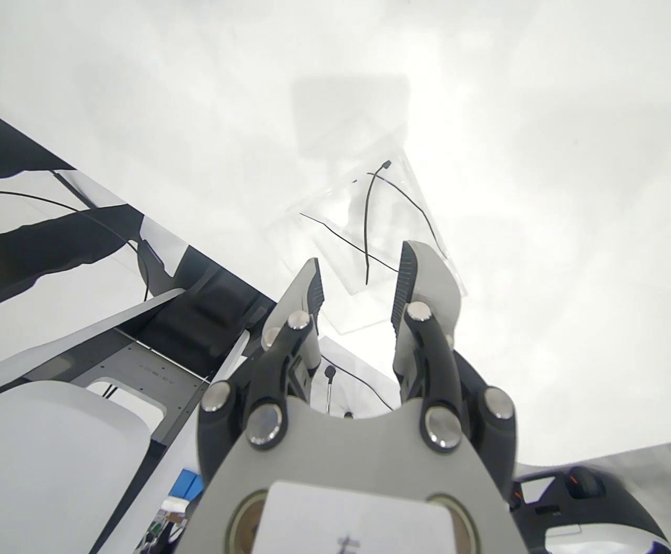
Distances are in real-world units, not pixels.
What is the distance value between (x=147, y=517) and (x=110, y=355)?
0.347 m

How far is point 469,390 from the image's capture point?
0.068 meters

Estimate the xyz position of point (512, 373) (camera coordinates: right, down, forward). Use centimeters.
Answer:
(14.9, 10.9, 22.2)

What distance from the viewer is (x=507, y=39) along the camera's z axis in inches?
4.48

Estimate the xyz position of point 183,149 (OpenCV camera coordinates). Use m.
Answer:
(-0.122, -0.077, 0.164)

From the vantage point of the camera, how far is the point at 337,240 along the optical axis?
181 millimetres

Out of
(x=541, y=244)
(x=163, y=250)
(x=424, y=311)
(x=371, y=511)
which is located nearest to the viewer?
(x=371, y=511)

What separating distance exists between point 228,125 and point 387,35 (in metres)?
0.108

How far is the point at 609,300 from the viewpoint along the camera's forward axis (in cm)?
17.3

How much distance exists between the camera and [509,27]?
112mm

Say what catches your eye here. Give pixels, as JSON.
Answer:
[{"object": "black zip ties", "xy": [366, 209]}, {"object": "clear plastic sheet", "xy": [336, 253]}]

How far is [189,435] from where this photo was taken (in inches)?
13.21

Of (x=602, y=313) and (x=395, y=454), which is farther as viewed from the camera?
(x=602, y=313)

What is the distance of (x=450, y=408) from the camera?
0.197 ft

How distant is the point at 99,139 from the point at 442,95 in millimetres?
237

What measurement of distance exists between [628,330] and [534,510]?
210.4cm

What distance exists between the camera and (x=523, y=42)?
114 millimetres

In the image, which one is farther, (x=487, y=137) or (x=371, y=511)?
(x=487, y=137)
